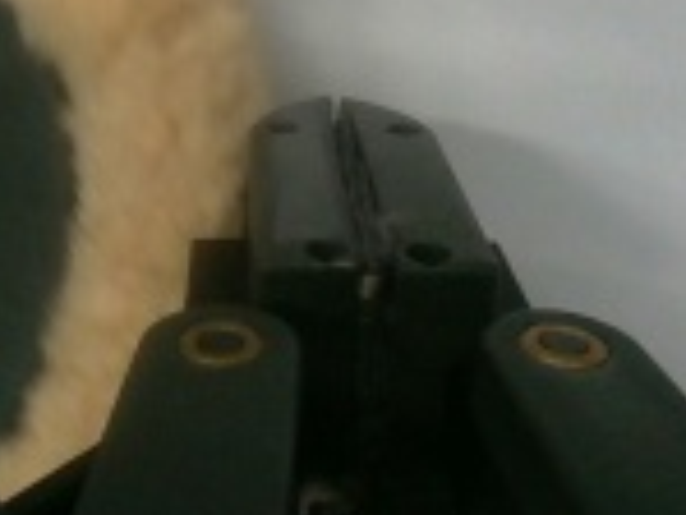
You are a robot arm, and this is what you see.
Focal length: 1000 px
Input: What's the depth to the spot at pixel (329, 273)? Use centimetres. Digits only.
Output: 7.5
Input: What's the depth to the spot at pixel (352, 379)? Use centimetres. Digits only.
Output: 7.8
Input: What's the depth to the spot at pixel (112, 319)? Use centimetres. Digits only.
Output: 9.1
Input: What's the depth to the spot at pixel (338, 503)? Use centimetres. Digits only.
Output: 8.2
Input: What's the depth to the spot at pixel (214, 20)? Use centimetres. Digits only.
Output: 9.8
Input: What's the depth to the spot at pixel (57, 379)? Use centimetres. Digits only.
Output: 9.1
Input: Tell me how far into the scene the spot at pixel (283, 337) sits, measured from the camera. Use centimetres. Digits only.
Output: 7.1
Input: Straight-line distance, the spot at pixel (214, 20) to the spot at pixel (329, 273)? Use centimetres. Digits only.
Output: 3.6
